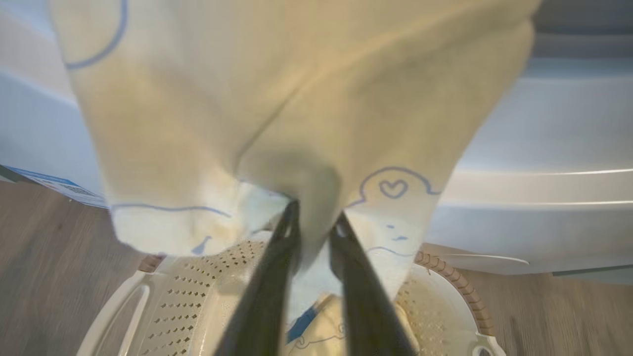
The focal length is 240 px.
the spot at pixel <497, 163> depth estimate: 0.12 meters
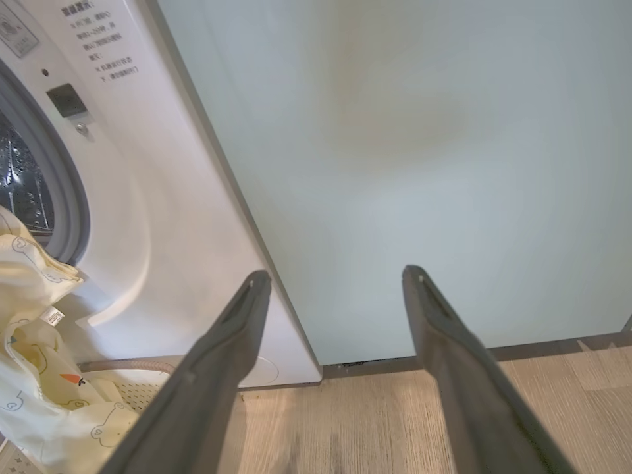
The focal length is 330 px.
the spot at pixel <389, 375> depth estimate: 0.52 meters
